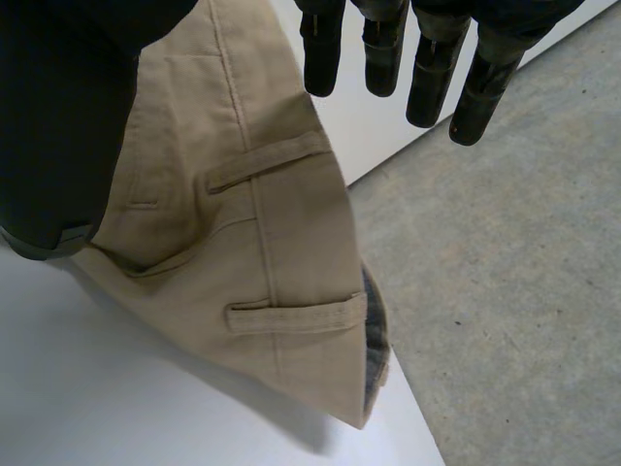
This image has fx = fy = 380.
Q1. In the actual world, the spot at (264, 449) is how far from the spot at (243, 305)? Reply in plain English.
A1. The segment joining the spot at (264, 449) and the spot at (243, 305) has a length of 7.1 cm.

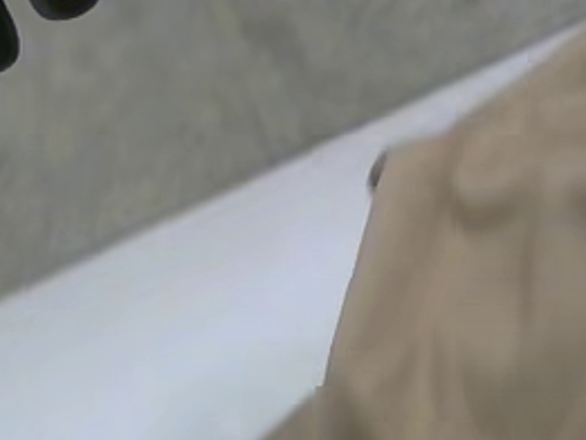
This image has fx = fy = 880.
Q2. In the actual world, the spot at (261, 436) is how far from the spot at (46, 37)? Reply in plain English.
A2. The segment joining the spot at (261, 436) and the spot at (46, 37) has a length of 40.8 cm.

